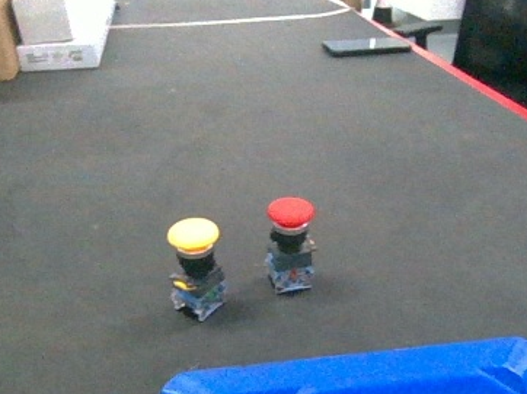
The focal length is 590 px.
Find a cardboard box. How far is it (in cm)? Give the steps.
Pixel: (44, 0)
Opposite edges: (14, 10), (73, 6)
Size in pixels = √((73 - 14)² + (10 - 6)²) = 59 px
True size ≈ 9.9 cm
Depth = focal length · true size / size in pixels = 590 · 9.9 / 59 = 99.0 cm
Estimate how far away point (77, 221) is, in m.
0.625
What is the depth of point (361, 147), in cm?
79.2
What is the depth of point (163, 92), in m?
0.968
